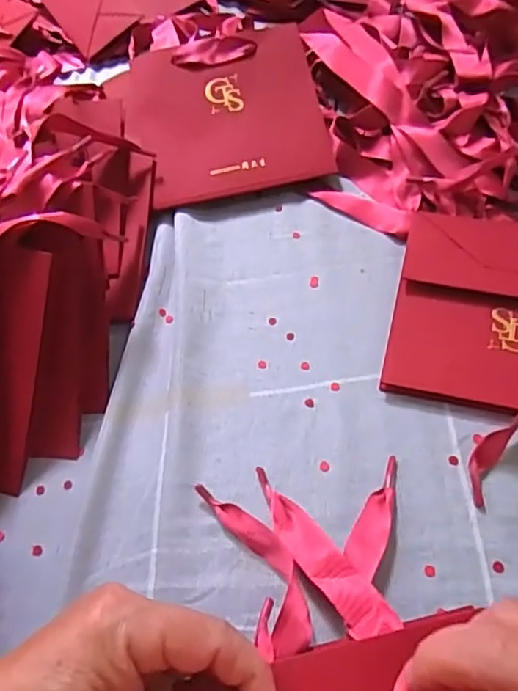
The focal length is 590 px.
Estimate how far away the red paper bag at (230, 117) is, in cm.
45.5
